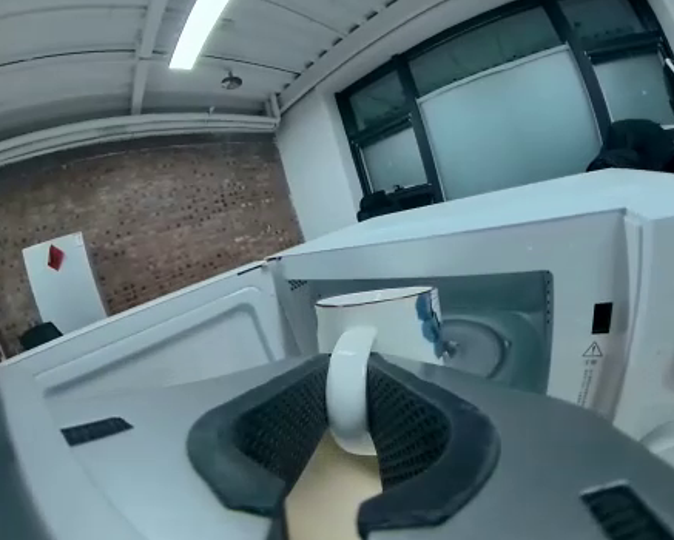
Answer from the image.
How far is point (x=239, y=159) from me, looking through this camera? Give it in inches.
The camera is 113.2 inches from point (x=239, y=159).
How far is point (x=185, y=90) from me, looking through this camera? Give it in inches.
The camera is 76.0 inches from point (x=185, y=90).
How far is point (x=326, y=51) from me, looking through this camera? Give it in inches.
The camera is 79.6 inches from point (x=326, y=51).
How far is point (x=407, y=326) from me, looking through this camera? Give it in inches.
The camera is 4.6 inches from point (x=407, y=326).
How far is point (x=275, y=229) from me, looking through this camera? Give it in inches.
The camera is 129.7 inches from point (x=275, y=229).
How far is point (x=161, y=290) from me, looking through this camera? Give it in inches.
The camera is 89.0 inches from point (x=161, y=290).
